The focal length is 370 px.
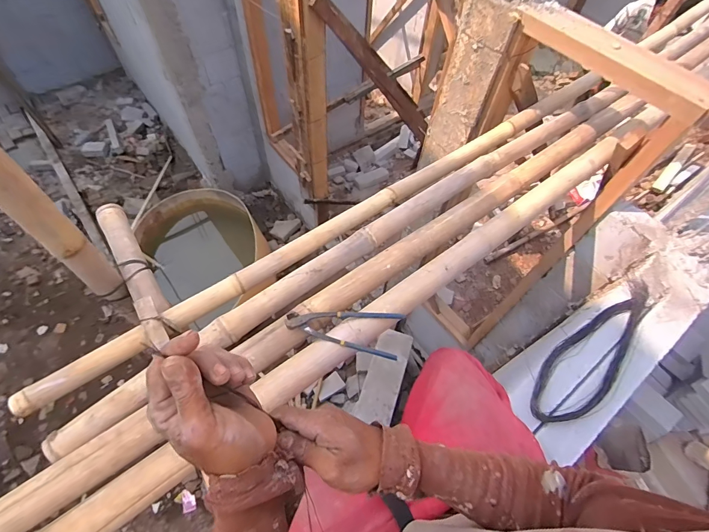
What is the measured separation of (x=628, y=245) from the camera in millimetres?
1050

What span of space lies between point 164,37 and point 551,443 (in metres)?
2.750

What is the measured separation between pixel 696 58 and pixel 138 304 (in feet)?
6.454

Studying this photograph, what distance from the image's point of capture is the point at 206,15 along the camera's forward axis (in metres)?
2.312

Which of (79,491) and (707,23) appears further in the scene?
(707,23)

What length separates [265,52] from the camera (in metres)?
2.437

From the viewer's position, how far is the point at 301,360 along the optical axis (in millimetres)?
656

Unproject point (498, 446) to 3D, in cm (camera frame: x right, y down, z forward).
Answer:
(23.7, 29.6, 61.1)

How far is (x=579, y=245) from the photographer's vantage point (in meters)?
1.186

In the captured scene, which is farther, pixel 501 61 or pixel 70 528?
pixel 501 61

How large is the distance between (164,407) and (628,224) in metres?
1.186

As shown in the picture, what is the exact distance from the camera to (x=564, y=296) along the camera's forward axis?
1.357 metres

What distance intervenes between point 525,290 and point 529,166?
0.697m

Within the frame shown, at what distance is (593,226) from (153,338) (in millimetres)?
1191

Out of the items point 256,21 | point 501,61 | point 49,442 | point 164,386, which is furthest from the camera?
point 256,21

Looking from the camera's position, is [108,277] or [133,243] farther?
[133,243]

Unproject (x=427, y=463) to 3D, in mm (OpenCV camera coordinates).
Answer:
(68, 186, 350)

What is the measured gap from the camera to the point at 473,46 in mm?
1067

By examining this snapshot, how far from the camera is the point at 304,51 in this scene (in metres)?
1.850

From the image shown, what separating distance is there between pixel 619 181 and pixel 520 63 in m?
0.417

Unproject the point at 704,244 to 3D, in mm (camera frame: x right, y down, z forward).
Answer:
(896, -56, 952)

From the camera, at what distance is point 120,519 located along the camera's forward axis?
1.813 ft

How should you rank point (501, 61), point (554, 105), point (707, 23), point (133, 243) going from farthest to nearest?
point (707, 23), point (554, 105), point (501, 61), point (133, 243)
